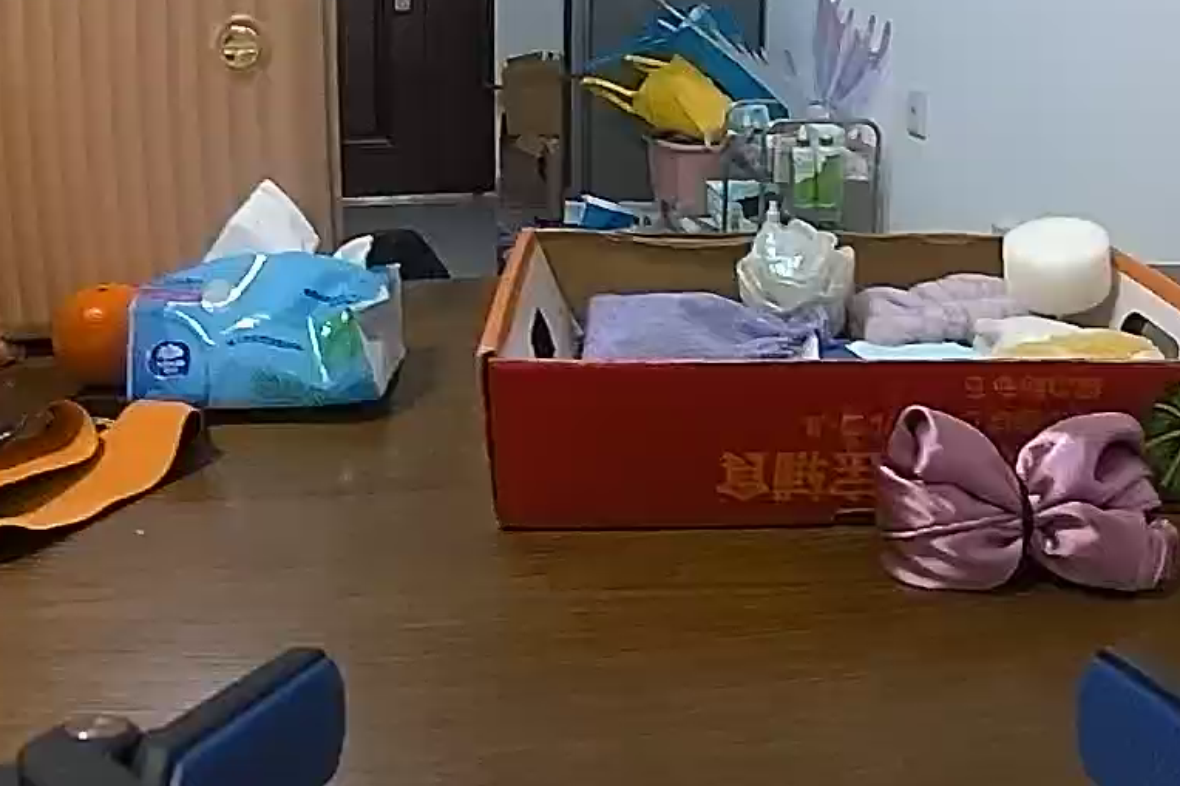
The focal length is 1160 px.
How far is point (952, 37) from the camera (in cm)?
191.2
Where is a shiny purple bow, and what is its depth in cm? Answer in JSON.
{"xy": [1020, 501], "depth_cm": 39.6}
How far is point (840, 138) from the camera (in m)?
2.272
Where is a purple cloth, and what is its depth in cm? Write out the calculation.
Position in the image: (691, 325)
Edges: (583, 327), (827, 327)
Size in the image = 827 - 583 = 244 px
Actual size ≈ 12.4 cm
Depth = focal length * actual size / size in the image = 1160 * 12.4 / 244 = 59.0 cm
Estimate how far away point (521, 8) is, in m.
4.588
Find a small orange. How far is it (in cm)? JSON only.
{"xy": [91, 320], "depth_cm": 54.6}
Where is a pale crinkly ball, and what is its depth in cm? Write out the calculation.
Position in the image: (796, 272)
Edges: (747, 253), (852, 292)
Size in the image = sqrt((852 - 747)^2 + (292 - 253)^2) = 112 px
Actual size ≈ 5.7 cm
Depth = focal length * actual size / size in the image = 1160 * 5.7 / 112 = 59.0 cm
